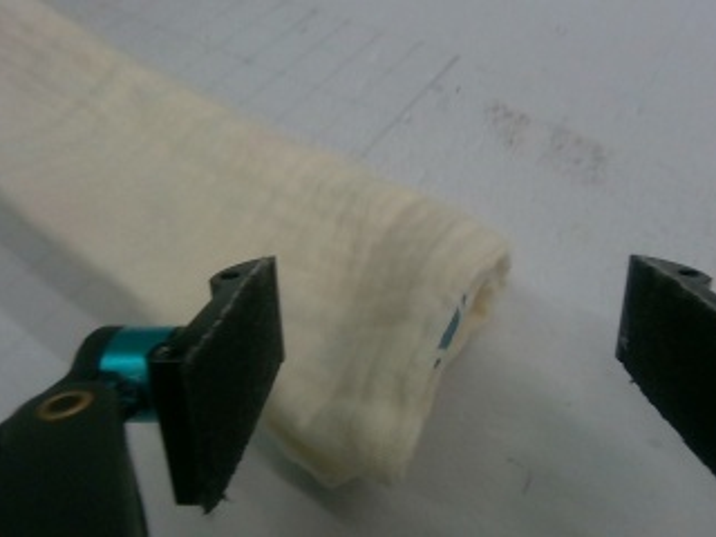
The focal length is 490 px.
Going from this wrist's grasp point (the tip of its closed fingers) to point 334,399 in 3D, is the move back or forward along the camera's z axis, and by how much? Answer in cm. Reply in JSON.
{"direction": "back", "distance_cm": 2.2}

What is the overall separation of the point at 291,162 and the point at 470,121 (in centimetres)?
7.4

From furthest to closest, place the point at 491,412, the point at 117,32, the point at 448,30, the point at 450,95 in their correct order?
the point at 117,32, the point at 448,30, the point at 450,95, the point at 491,412

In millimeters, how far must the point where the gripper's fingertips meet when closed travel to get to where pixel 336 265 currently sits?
25

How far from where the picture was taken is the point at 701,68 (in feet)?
0.612

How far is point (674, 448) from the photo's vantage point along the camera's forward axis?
10.8 cm

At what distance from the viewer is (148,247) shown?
5.13 inches

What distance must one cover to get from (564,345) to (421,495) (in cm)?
5.4

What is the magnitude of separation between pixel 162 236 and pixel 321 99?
0.306 feet

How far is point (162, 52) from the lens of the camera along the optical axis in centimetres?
22.6

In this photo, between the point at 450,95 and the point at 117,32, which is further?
the point at 117,32

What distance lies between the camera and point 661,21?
20.8 centimetres

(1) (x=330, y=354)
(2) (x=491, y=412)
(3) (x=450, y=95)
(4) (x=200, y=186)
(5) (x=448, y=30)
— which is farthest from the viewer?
(5) (x=448, y=30)

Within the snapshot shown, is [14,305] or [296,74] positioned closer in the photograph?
[14,305]

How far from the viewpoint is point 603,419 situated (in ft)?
0.372

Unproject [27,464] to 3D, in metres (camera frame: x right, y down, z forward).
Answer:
(-0.035, 0.021, 0.054)

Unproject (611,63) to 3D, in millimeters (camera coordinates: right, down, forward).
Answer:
(106, -85, 193)

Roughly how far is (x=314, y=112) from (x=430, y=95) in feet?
0.152

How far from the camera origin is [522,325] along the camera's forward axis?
0.130 meters

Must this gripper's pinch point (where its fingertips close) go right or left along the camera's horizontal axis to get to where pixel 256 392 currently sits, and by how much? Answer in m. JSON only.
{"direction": "left", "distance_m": 0.036}

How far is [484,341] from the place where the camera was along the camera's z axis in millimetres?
129

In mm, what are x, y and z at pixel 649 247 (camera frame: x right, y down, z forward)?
(89, -6, 140)

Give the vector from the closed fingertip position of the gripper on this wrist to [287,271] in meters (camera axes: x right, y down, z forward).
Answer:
(-0.035, -0.008, 0.005)

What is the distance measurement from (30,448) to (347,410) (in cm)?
4.6

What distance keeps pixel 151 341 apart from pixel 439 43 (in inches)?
7.35

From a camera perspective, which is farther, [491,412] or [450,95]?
[450,95]

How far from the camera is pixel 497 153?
6.65 inches
